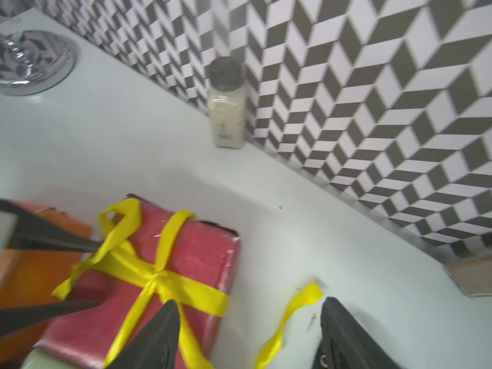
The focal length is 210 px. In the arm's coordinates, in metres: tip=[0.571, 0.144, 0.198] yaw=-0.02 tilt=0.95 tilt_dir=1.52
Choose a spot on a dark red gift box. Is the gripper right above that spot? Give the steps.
Dark red gift box: pixel (78, 335)
Spot straight below the gripper: (227, 307)
Offset right in the picture: about -0.129 m
Offset up in the picture: about -0.022 m
Picture right, in the arm's axes = (cos(yaw), sin(yaw)) = (cos(-0.02), sin(-0.02)) = (1.000, -0.020)
Picture up, in the arm's axes = (-sin(yaw), cos(yaw)) = (0.020, 1.000)
Move = offset right * picture right + offset up * picture up = -0.129 * (1.000, -0.020) + (-0.022) * (0.020, 1.000) = (-0.129, -0.019) m
Target = tip + move = (0.571, 0.144) + (-0.129, -0.019) = (0.442, 0.125) m
Distance to move = sqrt((-0.129)^2 + (-0.019)^2) = 0.130 m
Lined up (within 0.02 m)? 0.130 >= 0.02, so no
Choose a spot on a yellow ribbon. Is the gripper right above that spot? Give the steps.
Yellow ribbon: pixel (116, 260)
Spot straight below the gripper: (227, 307)
Offset right in the picture: about -0.111 m
Offset up in the picture: about 0.036 m
Picture right, in the arm's axes = (cos(yaw), sin(yaw)) = (cos(-0.02), sin(-0.02)) = (1.000, -0.020)
Picture up, in the arm's axes = (-sin(yaw), cos(yaw)) = (0.020, 1.000)
Move = offset right * picture right + offset up * picture up = -0.111 * (1.000, -0.020) + 0.036 * (0.020, 1.000) = (-0.110, 0.038) m
Target = tip + move = (0.571, 0.144) + (-0.110, 0.038) = (0.461, 0.182) m
Distance to move = sqrt((-0.110)^2 + 0.038^2) = 0.116 m
Lined up (within 0.02 m)? 0.116 >= 0.02, so no
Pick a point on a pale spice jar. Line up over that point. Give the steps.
Pale spice jar: pixel (226, 104)
Spot straight below the gripper: (227, 307)
Offset right in the picture: about -0.007 m
Offset up in the picture: about 0.233 m
Picture right, in the arm's axes = (cos(yaw), sin(yaw)) = (cos(-0.02), sin(-0.02)) = (1.000, -0.020)
Picture up, in the arm's axes = (-sin(yaw), cos(yaw)) = (0.020, 1.000)
Move = offset right * picture right + offset up * picture up = -0.007 * (1.000, -0.020) + 0.233 * (0.020, 1.000) = (-0.002, 0.233) m
Target = tip + move = (0.571, 0.144) + (-0.002, 0.233) = (0.569, 0.377) m
Distance to move = sqrt((-0.002)^2 + 0.233^2) = 0.233 m
Lined up before moving (within 0.02 m)? 0.233 >= 0.02, so no
